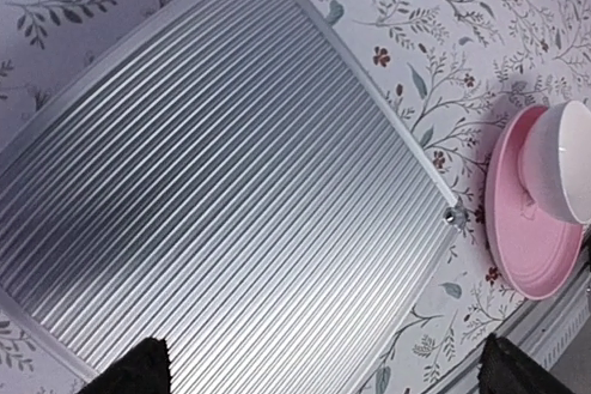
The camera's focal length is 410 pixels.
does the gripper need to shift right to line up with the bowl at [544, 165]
Yes.
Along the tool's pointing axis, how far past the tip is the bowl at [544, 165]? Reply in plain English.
The gripper's remaining advance to be level with the bowl at [544, 165] is 224 mm.
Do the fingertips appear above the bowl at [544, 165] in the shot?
No.
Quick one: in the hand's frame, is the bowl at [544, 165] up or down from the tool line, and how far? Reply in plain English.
The up/down move of the end effector in its own frame that lines it up with the bowl at [544, 165] is 57 mm down.
